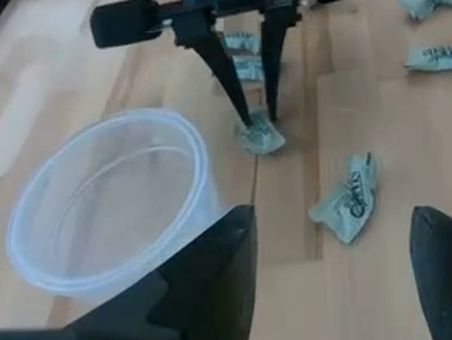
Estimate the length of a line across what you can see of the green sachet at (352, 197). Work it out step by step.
Actual span: about 4.5 cm
Edge pixels: (331, 226), (375, 167)
Span in pixels = sqrt((375 - 331)^2 + (226 - 167)^2) = 74 px
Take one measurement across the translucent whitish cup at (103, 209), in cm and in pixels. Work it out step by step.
Actual span: about 10.1 cm
Edge pixels: (21, 272), (200, 138)
Span in pixels = sqrt((200 - 21)^2 + (272 - 138)^2) = 224 px
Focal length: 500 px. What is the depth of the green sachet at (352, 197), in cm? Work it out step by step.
Distance from the camera = focal length * actual span / span in pixels = 500 * 4.5 / 74 = 30.4 cm
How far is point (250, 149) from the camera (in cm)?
34.9
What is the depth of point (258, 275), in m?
0.29
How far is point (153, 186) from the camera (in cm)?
35.8
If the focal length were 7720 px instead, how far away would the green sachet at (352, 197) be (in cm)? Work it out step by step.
Distance from the camera = focal length * actual span / span in pixels = 7720 * 4.5 / 74 = 469.5 cm
